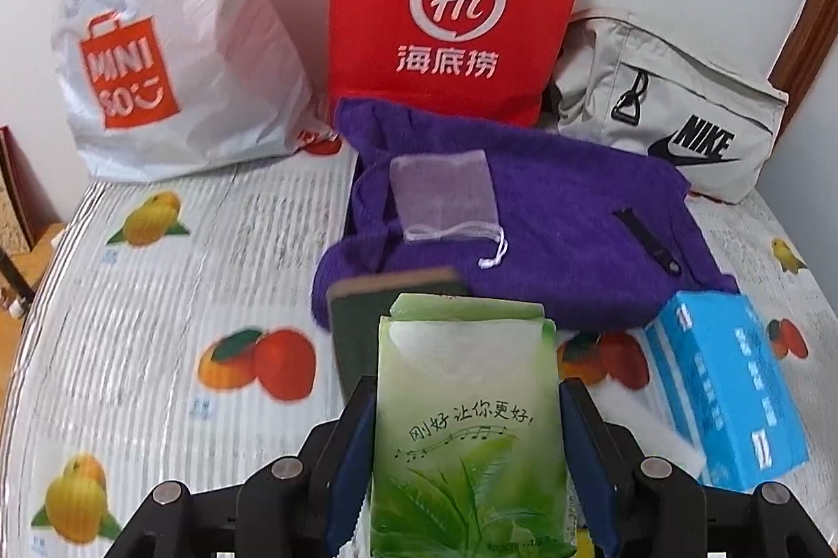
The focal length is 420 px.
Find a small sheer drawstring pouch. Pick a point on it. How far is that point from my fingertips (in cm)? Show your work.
Where the fingertips would meet: pixel (469, 389), depth ≈ 13.1 cm
Small sheer drawstring pouch: pixel (444, 195), depth ≈ 35.2 cm
Forward = object depth - fingertip depth = 35.2 - 13.1 = 22.1 cm
Right of the fingertips ≈ -2.2 cm
Down from the fingertips ≈ -10.6 cm
Distance = √(forward² + right² + down²) = √(22.1² + (-2.2)² + (-10.6)²) = 24.6 cm
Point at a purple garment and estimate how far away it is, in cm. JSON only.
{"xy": [533, 229], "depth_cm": 36.6}
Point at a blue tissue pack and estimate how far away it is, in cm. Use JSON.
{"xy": [732, 380], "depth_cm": 24.5}
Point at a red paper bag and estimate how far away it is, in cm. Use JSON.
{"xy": [457, 3], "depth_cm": 31.8}
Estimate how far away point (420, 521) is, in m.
0.090
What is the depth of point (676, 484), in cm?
6.7
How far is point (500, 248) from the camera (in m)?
0.338
